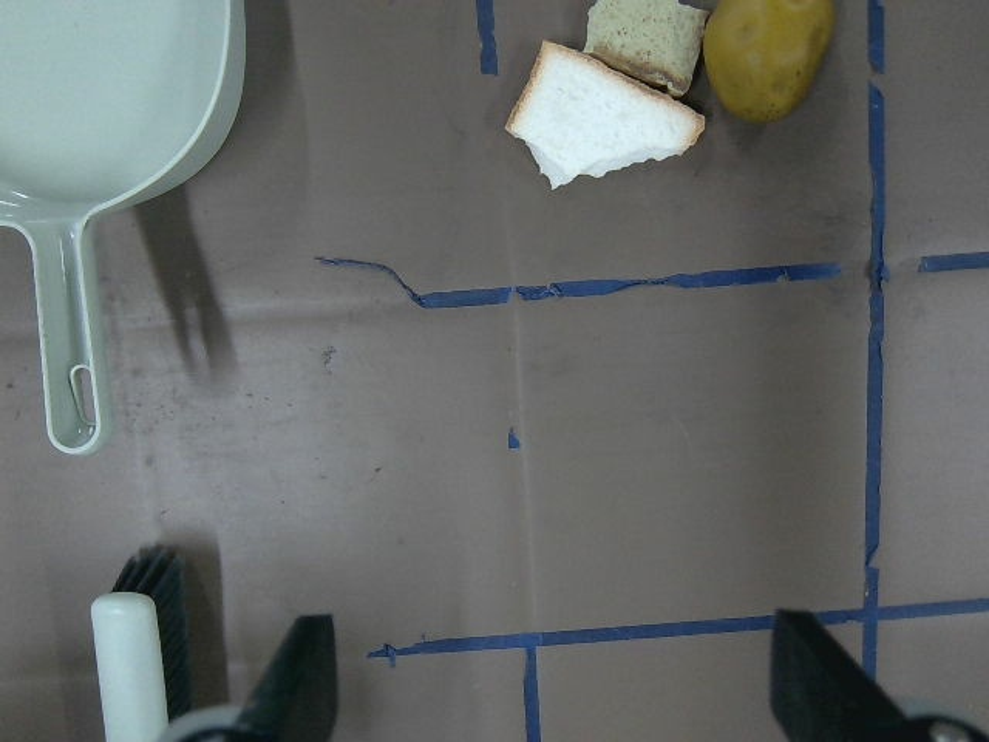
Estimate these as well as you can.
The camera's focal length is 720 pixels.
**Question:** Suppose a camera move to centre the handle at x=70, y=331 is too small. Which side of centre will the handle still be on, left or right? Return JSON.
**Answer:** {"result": "left"}

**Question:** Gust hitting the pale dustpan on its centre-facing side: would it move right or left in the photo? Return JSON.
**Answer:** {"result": "left"}

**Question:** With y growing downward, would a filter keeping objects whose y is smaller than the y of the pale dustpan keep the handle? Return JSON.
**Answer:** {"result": "no"}

